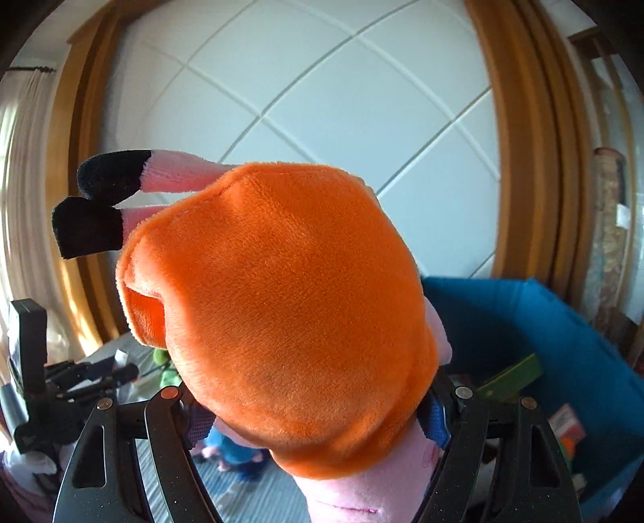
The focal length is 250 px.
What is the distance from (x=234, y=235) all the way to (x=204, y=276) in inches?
0.59

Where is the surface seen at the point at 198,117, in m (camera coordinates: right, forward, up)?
(-0.382, 0.607, 0.506)

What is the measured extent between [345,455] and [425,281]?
1.717ft

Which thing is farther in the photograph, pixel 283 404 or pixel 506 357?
pixel 506 357

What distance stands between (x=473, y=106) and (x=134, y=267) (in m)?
0.888

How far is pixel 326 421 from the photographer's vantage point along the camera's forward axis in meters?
0.071

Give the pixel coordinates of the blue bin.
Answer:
(571,333)

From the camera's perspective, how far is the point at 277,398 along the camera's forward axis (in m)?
0.069

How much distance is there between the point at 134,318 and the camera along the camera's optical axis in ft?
0.251

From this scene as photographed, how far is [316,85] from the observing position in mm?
562

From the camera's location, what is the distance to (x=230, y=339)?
0.067 metres

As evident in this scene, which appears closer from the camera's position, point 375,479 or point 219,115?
point 375,479

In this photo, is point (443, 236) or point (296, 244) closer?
point (296, 244)

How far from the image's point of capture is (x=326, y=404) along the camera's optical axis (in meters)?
0.070

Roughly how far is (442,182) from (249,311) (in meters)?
0.735

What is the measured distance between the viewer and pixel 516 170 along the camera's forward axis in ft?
1.591

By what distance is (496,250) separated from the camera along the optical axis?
1.992 ft

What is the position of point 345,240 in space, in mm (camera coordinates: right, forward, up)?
(8, 74, 11)
